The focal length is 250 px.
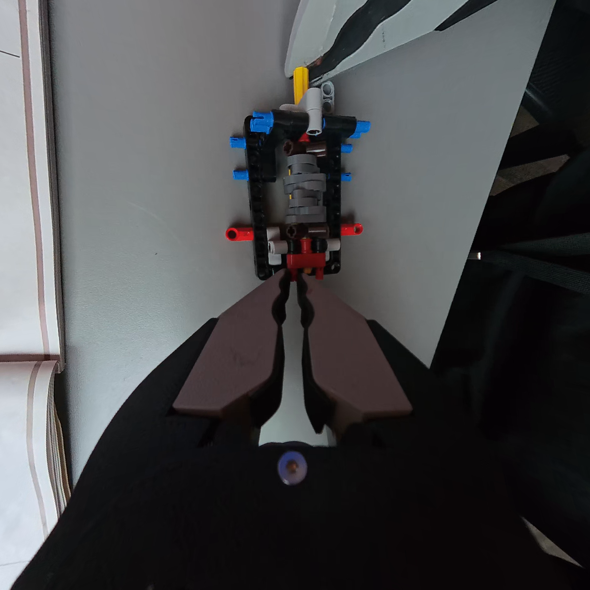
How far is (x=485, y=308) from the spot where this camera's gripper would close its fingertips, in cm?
19.2

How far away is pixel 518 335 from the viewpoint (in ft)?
0.68

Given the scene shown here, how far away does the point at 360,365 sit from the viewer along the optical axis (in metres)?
0.08

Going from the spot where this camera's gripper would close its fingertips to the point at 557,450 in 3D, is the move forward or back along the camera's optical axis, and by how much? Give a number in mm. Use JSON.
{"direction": "forward", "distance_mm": 31}

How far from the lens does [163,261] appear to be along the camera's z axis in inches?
5.45

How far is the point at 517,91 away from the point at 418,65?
0.10 metres

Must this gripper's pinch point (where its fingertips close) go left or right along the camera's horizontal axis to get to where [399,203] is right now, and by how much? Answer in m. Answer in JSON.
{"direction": "right", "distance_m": 0.078}

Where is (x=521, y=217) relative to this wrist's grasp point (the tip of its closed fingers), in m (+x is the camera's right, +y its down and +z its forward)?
(0.201, -0.054, 0.067)

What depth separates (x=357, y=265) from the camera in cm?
18.4

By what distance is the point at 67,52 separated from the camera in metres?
0.11

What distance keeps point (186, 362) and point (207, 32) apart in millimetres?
157

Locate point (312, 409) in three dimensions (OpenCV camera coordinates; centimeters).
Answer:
(0.6, 3.6, 7.7)

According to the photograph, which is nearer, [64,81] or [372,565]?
[372,565]

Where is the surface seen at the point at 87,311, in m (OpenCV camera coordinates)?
(-0.110, 0.009, 0.131)

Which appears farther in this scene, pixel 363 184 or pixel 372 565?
pixel 363 184

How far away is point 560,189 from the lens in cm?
20.7

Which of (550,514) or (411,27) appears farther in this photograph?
(550,514)

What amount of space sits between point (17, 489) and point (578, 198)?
1.364 ft

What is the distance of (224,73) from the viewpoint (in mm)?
128

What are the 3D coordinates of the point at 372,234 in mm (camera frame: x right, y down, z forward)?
(57, -44, 182)

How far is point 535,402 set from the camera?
0.638ft

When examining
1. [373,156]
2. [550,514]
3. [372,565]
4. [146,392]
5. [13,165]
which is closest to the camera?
[372,565]

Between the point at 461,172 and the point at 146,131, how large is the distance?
0.22 m

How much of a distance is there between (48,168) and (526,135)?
1.675ft

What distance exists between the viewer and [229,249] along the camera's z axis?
150 mm

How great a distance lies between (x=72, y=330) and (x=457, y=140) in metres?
0.28

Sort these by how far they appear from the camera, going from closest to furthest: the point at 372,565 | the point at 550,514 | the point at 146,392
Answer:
the point at 372,565
the point at 146,392
the point at 550,514
